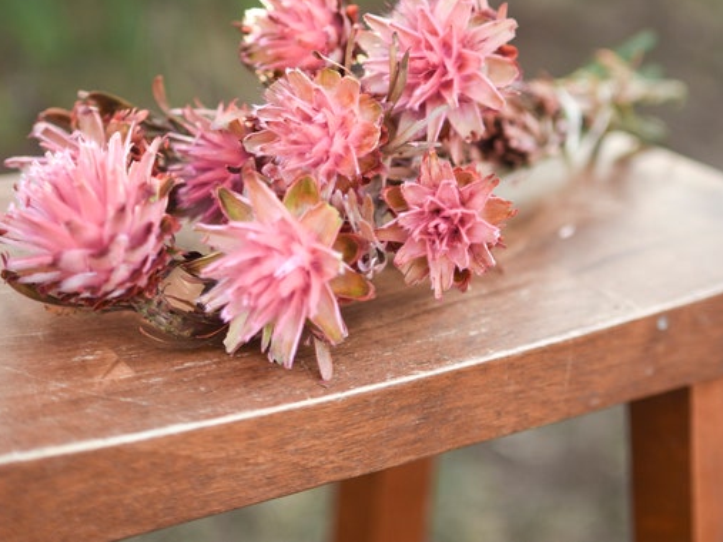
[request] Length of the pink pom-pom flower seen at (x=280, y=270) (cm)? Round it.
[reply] About 6 centimetres
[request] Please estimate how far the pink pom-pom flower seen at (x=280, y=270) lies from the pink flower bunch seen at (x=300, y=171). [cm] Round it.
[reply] About 4 centimetres
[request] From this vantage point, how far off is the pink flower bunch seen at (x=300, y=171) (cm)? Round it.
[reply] About 45 centimetres
